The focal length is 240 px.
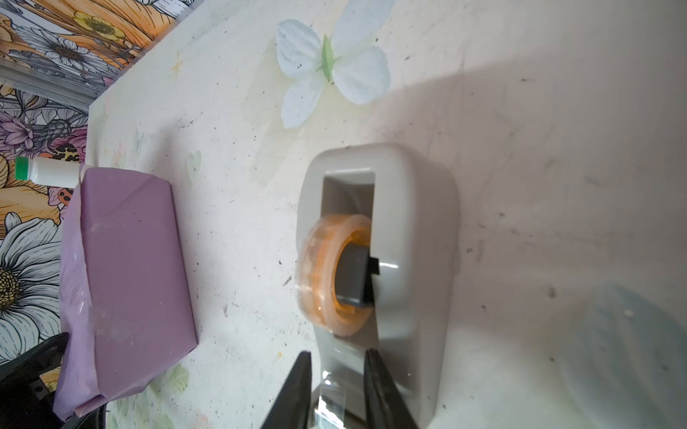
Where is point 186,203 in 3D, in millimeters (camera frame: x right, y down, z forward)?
(-170, -25, 272)

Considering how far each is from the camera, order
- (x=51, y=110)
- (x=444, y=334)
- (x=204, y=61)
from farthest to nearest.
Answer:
(x=51, y=110)
(x=204, y=61)
(x=444, y=334)

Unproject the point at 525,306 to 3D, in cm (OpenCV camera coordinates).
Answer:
(7.5, 2.9, 9.5)

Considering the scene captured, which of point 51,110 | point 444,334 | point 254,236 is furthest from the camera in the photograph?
point 51,110

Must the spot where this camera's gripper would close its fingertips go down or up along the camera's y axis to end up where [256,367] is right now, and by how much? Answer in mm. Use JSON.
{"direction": "down", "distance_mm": 53}

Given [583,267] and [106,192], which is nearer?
[583,267]

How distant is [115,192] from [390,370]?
0.295m

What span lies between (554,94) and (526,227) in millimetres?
49

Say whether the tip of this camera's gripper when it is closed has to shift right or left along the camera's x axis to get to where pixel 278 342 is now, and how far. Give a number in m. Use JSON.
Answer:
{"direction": "left", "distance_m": 0.042}

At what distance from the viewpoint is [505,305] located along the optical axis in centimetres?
9.8

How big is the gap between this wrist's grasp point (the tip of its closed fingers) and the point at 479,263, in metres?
0.073

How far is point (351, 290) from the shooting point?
0.081 m

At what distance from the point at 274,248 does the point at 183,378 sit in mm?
197

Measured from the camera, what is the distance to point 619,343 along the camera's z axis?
0.081 m

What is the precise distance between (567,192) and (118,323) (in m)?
0.303

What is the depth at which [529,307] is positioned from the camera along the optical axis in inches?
3.71

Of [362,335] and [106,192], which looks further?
[106,192]

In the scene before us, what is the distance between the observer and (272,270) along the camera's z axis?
18.3 centimetres

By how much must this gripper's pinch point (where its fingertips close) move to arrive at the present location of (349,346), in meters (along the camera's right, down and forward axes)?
(0.006, -0.003, 0.008)

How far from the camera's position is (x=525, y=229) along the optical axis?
0.095 m

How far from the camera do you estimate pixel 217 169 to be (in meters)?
0.235

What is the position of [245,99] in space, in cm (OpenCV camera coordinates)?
(-8.1, -10.6, 21.3)

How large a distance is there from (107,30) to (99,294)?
1.456 feet

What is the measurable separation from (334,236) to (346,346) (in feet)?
0.163

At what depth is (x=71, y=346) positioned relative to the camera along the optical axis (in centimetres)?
22.0

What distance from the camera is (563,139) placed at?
0.295 ft

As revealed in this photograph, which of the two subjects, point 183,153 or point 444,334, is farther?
point 183,153
